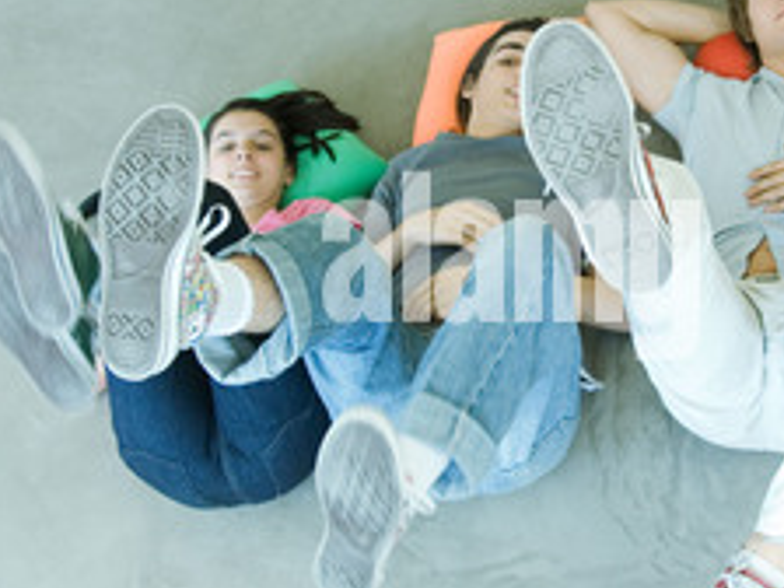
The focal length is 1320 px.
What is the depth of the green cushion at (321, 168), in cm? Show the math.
Endpoints: (291, 81), (337, 202)
Real span ≈ 23.1 cm
Apparent span = √((337 − 291)² + (202 − 81)²) = 129 px
Distance from the camera = focal length × real span / apparent span = 1320 × 23.1 / 129 = 236.4 cm
